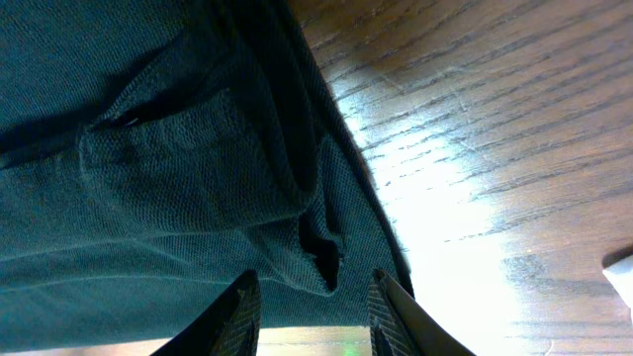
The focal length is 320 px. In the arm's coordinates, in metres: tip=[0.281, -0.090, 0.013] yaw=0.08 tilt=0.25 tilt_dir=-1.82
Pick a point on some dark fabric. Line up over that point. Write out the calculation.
Dark fabric: at (183, 179)
Spot straight below the gripper: (316, 257)
Error right in the image ≈ -0.037 m
Error up in the image ≈ 0.032 m
Image right, in the arm's axes = (cos(yaw), sin(yaw)) = (cos(0.08), sin(0.08)) = (0.997, 0.080)
Image up, in the arm's axes = (-sin(yaw), cos(yaw)) = (-0.080, 0.997)
Move = error right × image right + error up × image up = -0.037 × (0.997, 0.080) + 0.032 × (-0.080, 0.997) = (-0.039, 0.029) m
New position = tip + move = (0.281, -0.090) + (-0.039, 0.029) = (0.242, -0.061) m
Length of the move = √((-0.039)² + 0.029²) = 0.049 m
Lined up before moving (within 0.02 m)? 0.049 ≥ 0.02, so no
